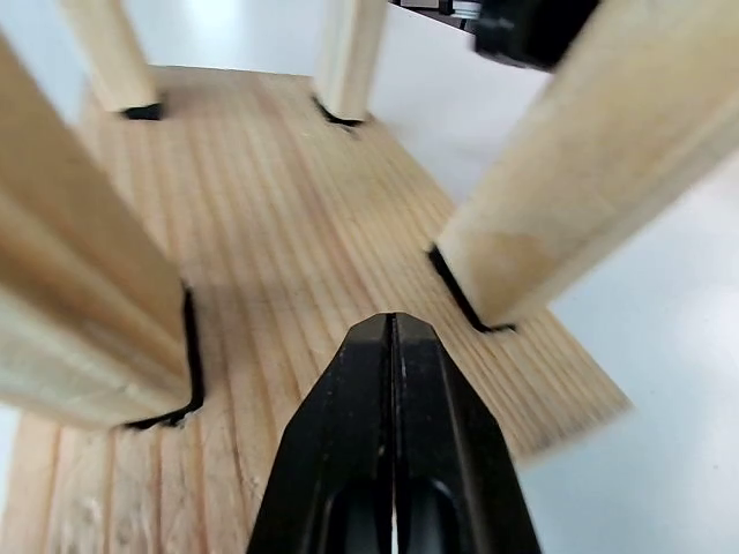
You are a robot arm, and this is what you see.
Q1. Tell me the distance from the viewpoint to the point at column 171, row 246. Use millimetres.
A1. 137 millimetres

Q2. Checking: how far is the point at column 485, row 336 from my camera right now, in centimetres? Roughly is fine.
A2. 13 centimetres

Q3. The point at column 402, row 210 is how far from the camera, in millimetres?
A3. 178 millimetres

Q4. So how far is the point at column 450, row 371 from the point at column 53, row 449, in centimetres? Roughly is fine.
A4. 10 centimetres

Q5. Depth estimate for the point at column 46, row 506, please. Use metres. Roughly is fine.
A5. 0.08 metres

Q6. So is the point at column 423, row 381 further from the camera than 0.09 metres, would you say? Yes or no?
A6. no

